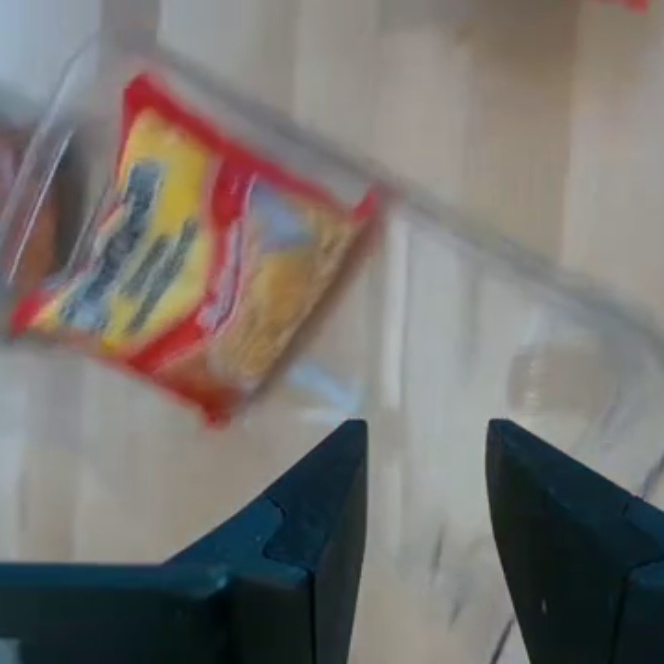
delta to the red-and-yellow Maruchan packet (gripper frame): left: 0.080 m, up: 0.003 m, forward: 0.193 m
